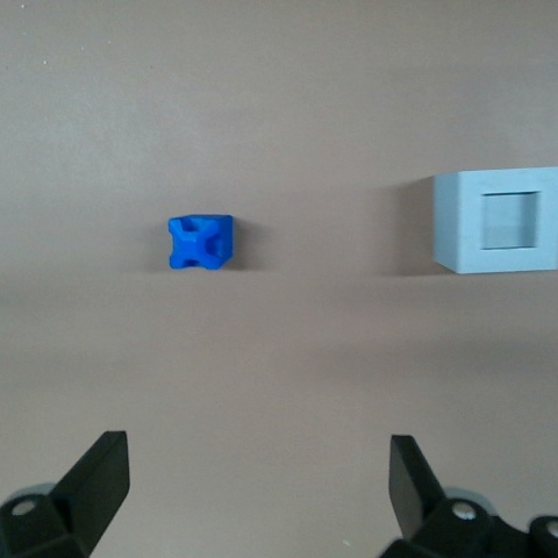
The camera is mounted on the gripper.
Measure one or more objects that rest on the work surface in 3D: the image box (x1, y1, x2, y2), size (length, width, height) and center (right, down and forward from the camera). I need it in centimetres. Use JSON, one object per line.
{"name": "blue plastic cube", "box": [169, 215, 234, 270], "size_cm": [4.9, 4.6, 9.2], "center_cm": [-6.9, -3.8, 43.3]}

